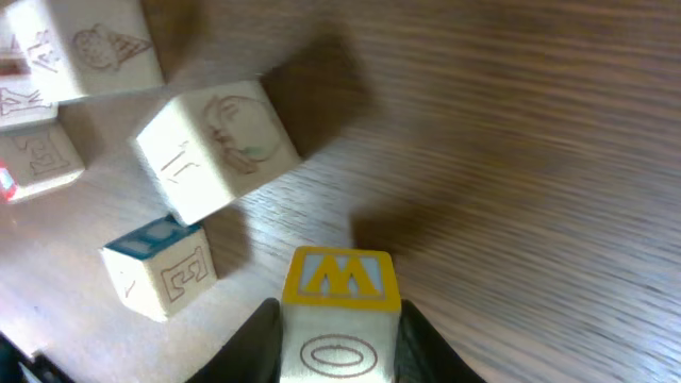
Operator: i need the depth for point (360, 266)
[cm] A rough figure will do. Answer in JSON.
Robot: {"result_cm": 10}
Operator: Based on this photo, what's the distance between point (26, 357) and point (190, 199) in cm? A rough figure will do. Answer in JSON.
Robot: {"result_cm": 58}
Operator: depth of point (671, 251)
[cm] A rough figure will do. Answer in JSON.
Robot: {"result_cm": 7}
Operator: i need the depth for point (26, 357)
[cm] A rough figure will do. Answer in JSON.
Robot: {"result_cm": 47}
Operator: Which is the more distant of point (429, 283) and point (448, 25)? Answer in JSON.
Robot: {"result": "point (429, 283)"}
